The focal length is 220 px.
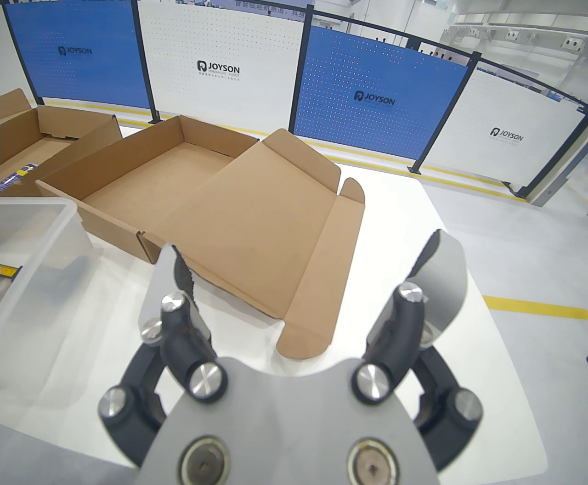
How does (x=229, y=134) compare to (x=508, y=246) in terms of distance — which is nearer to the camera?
(x=229, y=134)

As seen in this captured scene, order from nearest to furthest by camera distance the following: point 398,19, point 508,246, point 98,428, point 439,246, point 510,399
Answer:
1. point 439,246
2. point 98,428
3. point 510,399
4. point 508,246
5. point 398,19

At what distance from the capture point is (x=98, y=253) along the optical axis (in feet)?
1.001

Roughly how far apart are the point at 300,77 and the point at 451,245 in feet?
7.910

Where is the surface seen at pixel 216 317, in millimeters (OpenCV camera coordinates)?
(-95, 104, 273)

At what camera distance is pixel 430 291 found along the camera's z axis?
8.2 cm

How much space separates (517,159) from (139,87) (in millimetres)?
4136

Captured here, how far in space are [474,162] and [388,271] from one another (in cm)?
287.7

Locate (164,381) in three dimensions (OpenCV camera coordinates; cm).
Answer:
(-13.0, 15.0, 21.4)

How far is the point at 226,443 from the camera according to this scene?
0.154 feet

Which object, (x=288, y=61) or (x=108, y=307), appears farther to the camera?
(x=288, y=61)

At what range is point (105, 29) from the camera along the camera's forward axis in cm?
179.4

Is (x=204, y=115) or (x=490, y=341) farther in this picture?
(x=204, y=115)

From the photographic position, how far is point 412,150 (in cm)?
238.8

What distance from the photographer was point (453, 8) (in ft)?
6.965

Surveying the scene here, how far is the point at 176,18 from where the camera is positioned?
174.3 centimetres

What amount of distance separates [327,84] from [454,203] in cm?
167.1

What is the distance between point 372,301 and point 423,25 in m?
3.188

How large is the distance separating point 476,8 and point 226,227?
3.652 metres

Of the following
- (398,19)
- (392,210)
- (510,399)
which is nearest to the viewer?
(510,399)

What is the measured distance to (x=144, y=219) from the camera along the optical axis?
1.172ft

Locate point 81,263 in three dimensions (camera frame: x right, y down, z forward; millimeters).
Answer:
(-275, 39, 271)

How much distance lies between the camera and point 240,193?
36.1 centimetres
